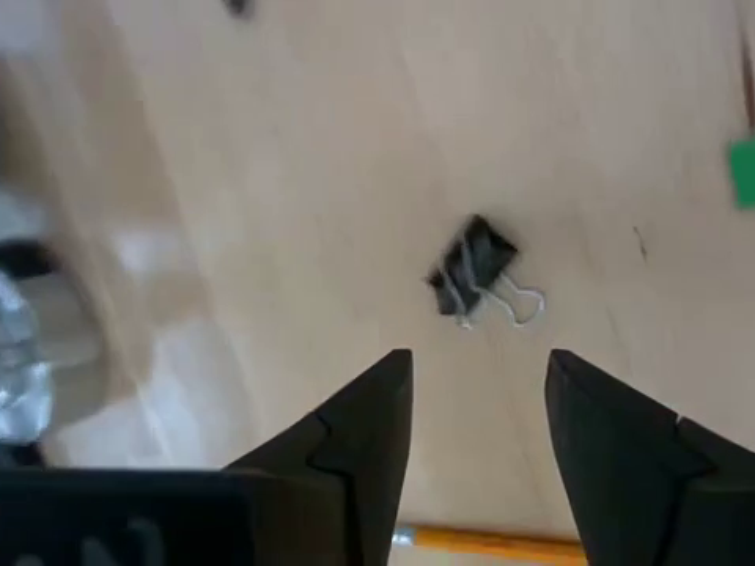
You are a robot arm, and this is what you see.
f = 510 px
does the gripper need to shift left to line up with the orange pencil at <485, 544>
no

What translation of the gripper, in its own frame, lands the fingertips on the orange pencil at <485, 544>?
1.1 cm to the right / 11.4 cm down / 6.3 cm forward

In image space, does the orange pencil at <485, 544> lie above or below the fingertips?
below

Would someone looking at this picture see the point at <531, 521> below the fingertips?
yes

